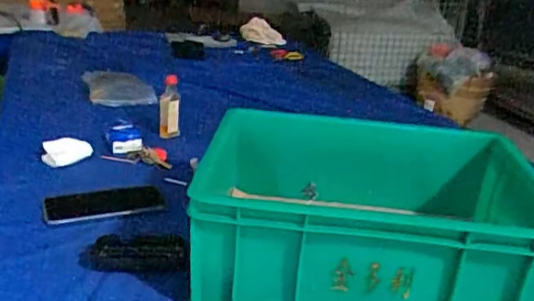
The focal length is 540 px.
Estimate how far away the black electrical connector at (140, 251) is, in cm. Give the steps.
Edge pixels: (79, 254), (188, 255)
Physical size ≈ 13.4 cm
Apparent size = √((188 − 79)² + (255 − 254)²) = 109 px
Depth = focal length × physical size / apparent size = 540 × 13.4 / 109 = 66.4 cm
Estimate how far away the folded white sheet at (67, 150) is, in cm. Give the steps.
Edge pixels: (40, 158), (92, 148)
Physical size ≈ 8.7 cm
Apparent size = √((92 − 40)² + (158 − 148)²) = 53 px
Depth = focal length × physical size / apparent size = 540 × 8.7 / 53 = 88.6 cm
